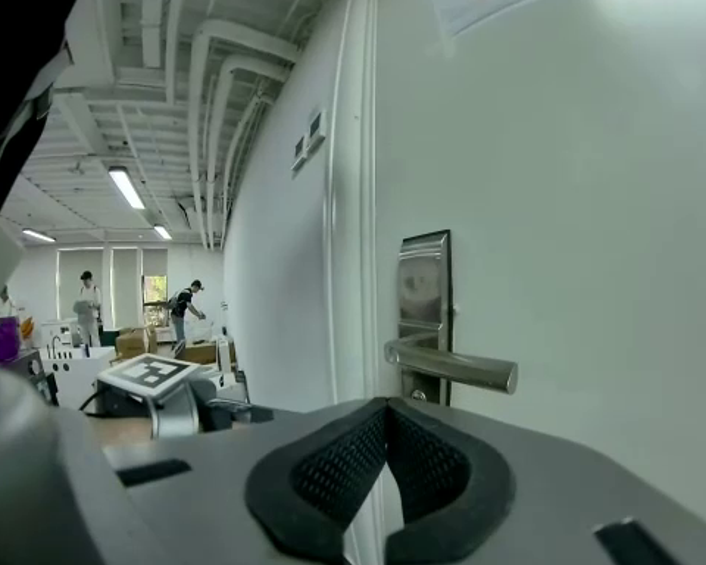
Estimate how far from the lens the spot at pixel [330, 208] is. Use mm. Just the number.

387

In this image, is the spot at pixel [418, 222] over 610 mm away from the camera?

nope

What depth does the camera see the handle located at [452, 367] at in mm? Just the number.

155

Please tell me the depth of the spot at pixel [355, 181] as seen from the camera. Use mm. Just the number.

353

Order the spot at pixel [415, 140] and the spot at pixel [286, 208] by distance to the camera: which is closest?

spot at pixel [415, 140]

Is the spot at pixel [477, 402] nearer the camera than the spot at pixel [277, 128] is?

yep

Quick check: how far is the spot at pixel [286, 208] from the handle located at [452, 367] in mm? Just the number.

710

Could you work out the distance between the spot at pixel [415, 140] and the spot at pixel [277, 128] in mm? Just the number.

1027

